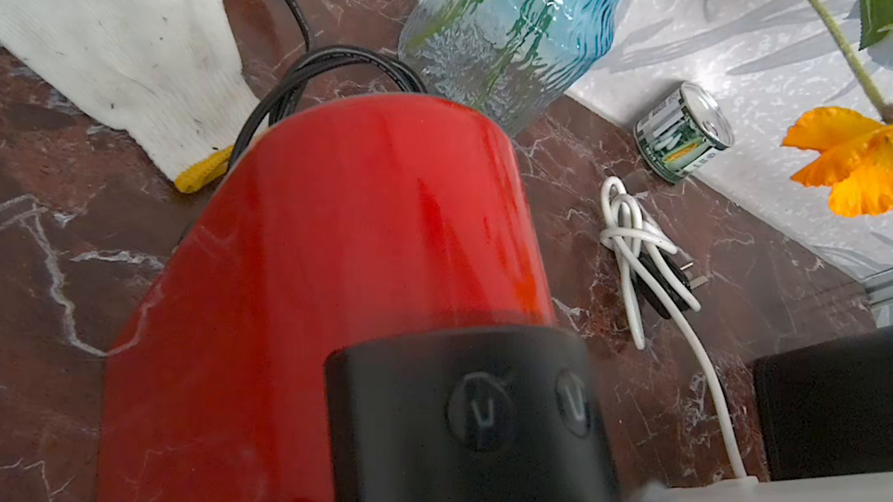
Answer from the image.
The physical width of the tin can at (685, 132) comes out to 0.090m.
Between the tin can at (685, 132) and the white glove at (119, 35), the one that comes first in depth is the white glove.
